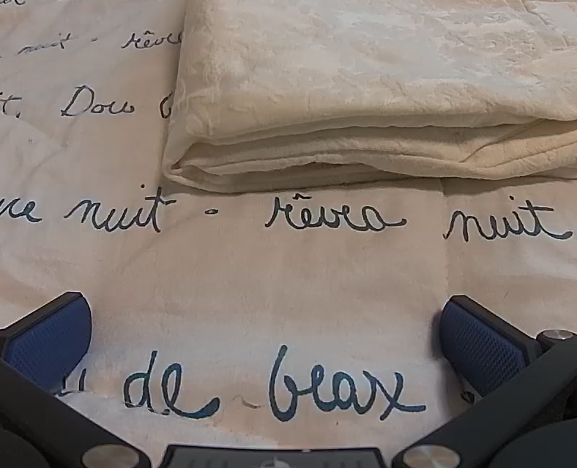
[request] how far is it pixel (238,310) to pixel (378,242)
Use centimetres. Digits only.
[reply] 4.8
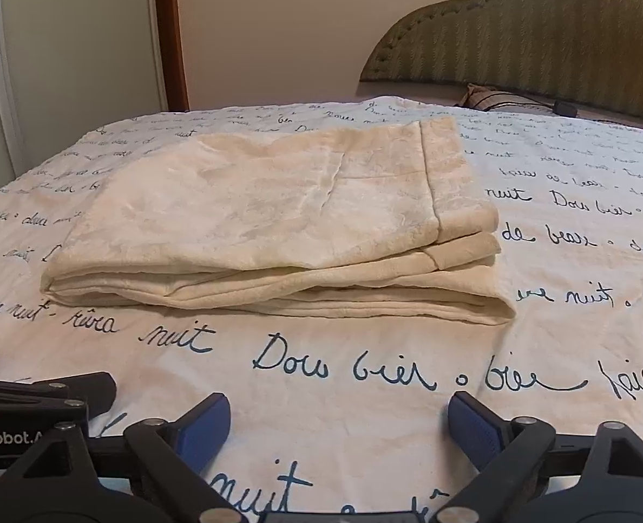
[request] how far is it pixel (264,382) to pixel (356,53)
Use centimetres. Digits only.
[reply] 143.9
